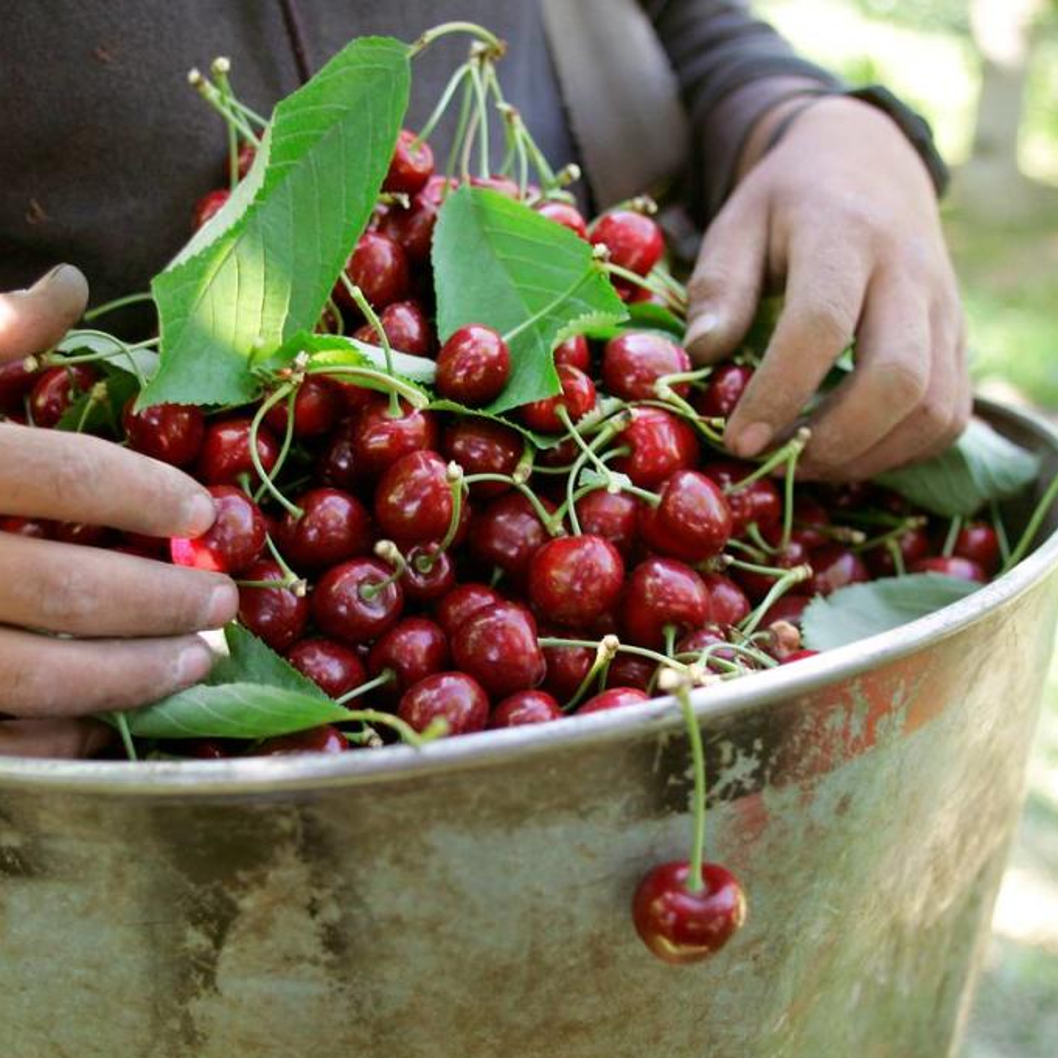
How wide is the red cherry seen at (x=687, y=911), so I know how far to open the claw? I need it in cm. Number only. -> 2.4
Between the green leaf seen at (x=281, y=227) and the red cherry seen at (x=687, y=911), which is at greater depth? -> green leaf
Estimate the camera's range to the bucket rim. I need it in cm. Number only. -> 43.2
